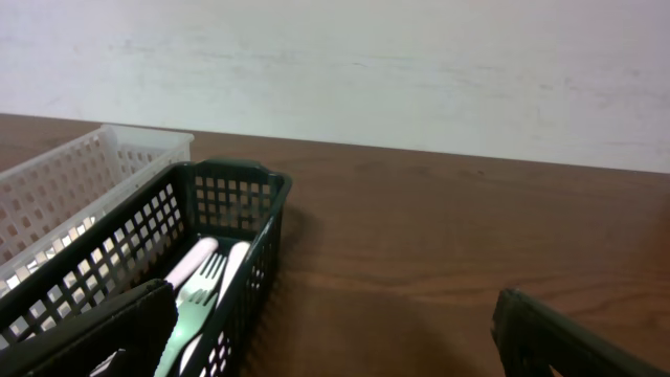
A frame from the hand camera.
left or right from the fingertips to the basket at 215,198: left
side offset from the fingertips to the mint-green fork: left 0.115 metres
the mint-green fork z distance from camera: 0.279 metres
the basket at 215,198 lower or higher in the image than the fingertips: higher
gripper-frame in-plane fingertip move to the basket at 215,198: left 0.123 metres, then down 0.087 metres
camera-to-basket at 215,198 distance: 0.355 metres
